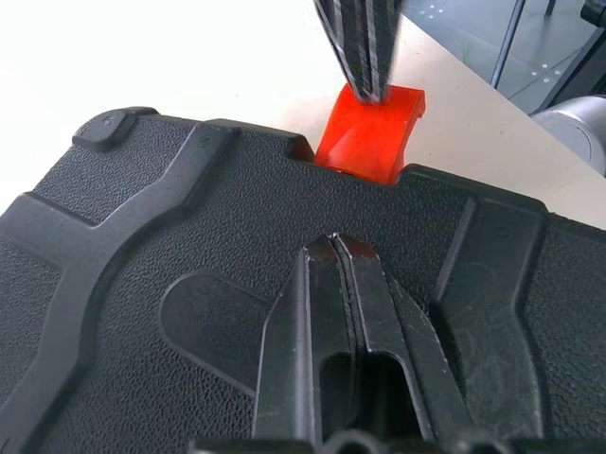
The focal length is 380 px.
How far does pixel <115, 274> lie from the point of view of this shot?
11.0 centimetres
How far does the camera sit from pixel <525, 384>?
7.7 centimetres
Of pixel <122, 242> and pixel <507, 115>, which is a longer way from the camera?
Pixel <507, 115>
